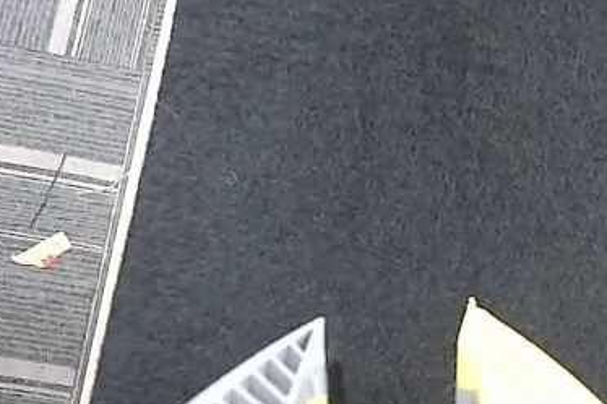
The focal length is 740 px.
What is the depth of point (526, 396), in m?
0.115
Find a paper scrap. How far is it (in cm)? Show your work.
Pixel: (41, 253)
Endpoints: (22, 265), (69, 240)
Apparent size = sqrt((69 - 22)^2 + (265 - 240)^2) = 53 px
Actual size ≈ 6.1 cm
Distance = focal length * actual size / apparent size = 740 * 6.1 / 53 = 85.2 cm
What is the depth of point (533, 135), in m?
0.180
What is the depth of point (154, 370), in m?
0.164
